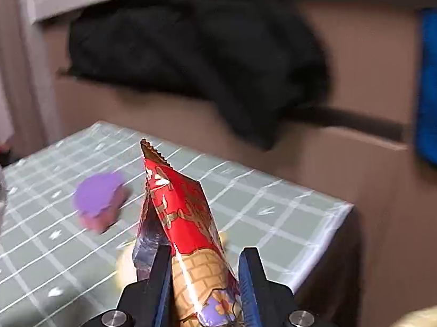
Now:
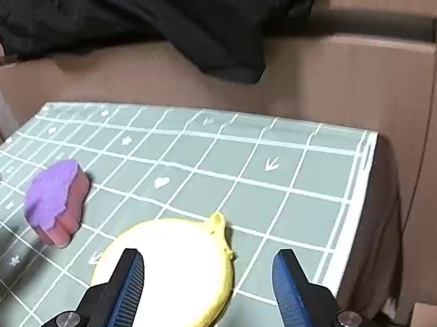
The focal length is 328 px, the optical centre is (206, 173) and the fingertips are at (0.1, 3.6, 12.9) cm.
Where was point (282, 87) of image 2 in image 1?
[286, 157]
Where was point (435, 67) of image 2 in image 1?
[400, 161]
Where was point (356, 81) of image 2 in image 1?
[340, 162]
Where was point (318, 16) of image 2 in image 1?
[321, 110]
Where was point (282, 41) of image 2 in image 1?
[292, 123]
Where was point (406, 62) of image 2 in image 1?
[379, 154]
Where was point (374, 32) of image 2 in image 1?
[359, 128]
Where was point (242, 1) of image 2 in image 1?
[271, 90]
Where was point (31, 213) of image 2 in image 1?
[78, 203]
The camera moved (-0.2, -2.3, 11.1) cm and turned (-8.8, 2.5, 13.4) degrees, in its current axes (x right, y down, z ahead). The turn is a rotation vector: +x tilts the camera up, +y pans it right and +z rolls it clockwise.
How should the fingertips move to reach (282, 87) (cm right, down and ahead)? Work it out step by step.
Match in image 1: (286, 157)
Lens distortion: too large to triangulate
Depth by eye ≈ 32.5 cm
Right of the camera ≈ 7.9 cm
Down from the camera ≈ -8.9 cm
From the fingertips = (right, down, depth) - fingertips = (7.9, -8.9, 32.5) - (0.1, 3.6, 12.9) = (7.8, -12.5, 19.6) cm
Between the fingers? no
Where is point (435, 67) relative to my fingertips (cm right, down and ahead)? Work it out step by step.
Match in image 1: (400, 161)
Lens distortion: too large to triangulate
Depth by eye ≈ 21.8 cm
Right of the camera ≈ 19.5 cm
Down from the camera ≈ -9.0 cm
From the fingertips = (right, down, depth) - fingertips = (19.5, -9.0, 21.8) - (0.1, 3.6, 12.9) = (19.4, -12.6, 8.9) cm
Between the fingers? no
